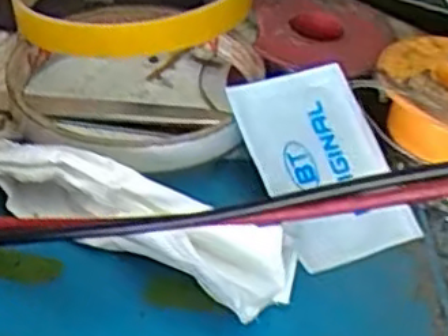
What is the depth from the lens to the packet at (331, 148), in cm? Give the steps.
Edge pixels: (281, 75), (366, 257)
Real span across the view ≈ 5.9 cm
Span in pixels = √((366 − 281)² + (257 − 75)²) = 201 px
Focal length ≈ 820 px
Depth = focal length × real span / span in pixels = 820 × 5.9 / 201 = 24.1 cm
